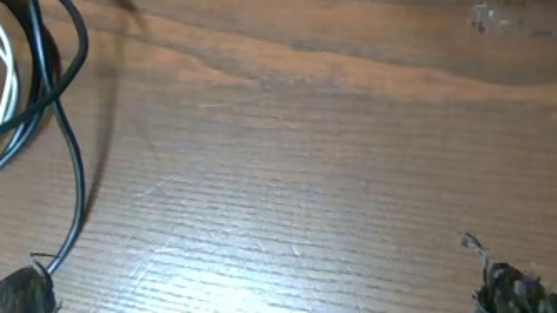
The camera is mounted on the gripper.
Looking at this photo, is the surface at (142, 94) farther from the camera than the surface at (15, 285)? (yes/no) yes
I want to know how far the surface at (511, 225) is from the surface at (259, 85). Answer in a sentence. That's roughly 13.8 cm.
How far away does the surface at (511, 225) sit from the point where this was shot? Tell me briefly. Looks like 26.1 cm.
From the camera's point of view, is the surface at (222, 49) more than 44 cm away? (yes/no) no
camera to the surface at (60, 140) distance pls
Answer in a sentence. The depth is 29.2 cm.
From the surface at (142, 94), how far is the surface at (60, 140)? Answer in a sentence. I'd say 5.4 cm.
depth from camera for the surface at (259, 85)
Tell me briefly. 27.4 cm or so.
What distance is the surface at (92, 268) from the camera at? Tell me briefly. Maybe 29.4 cm.
